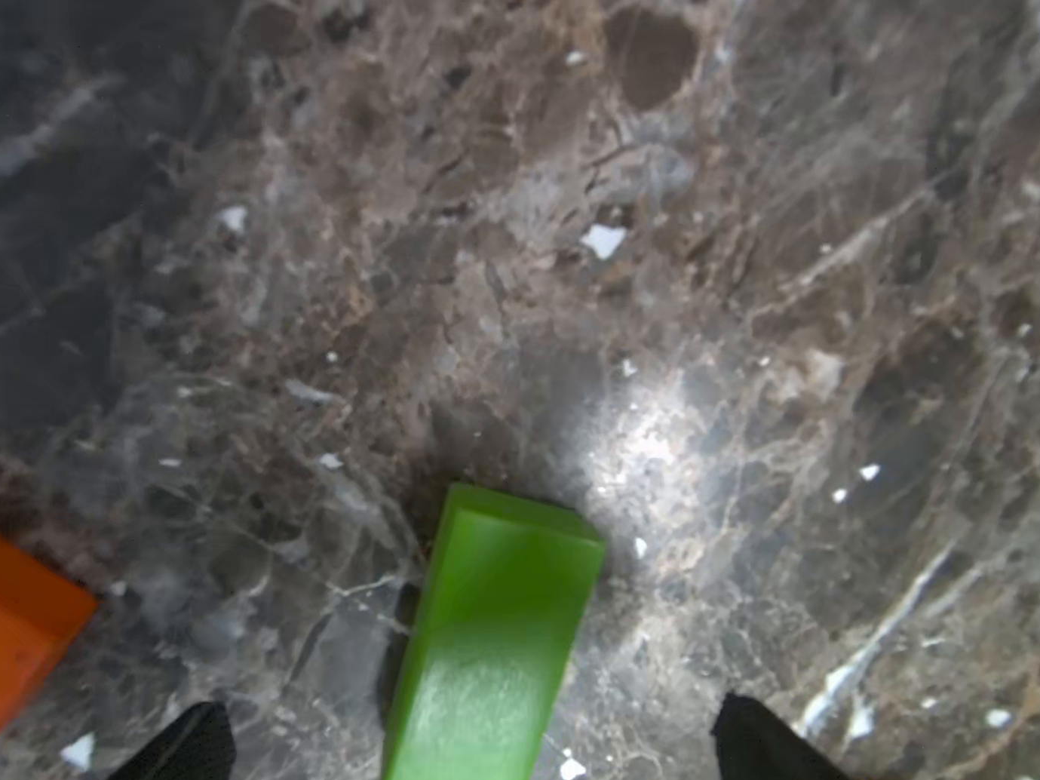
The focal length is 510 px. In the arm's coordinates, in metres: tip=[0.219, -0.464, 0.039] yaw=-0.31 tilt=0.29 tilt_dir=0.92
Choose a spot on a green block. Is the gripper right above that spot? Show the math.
Green block: at (495, 660)
Spot straight below the gripper: (464, 706)
Offset right in the image: about 0.007 m
Offset up in the image: about 0.008 m
Image right, in the arm's axes = (cos(yaw), sin(yaw)) = (cos(-0.31), sin(-0.31)) = (0.952, -0.305)
Image up, in the arm's axes = (-sin(yaw), cos(yaw)) = (0.305, 0.952)
Move = offset right * image right + offset up * image up = 0.007 * (0.952, -0.305) + 0.008 * (0.305, 0.952) = (0.009, 0.005) m
New position = tip + move = (0.219, -0.464) + (0.009, 0.005) = (0.228, -0.459) m
Distance to move = sqrt(0.009^2 + 0.005^2) = 0.010 m
Lined up (within 0.02 m)? 0.010 < 0.02, so yes
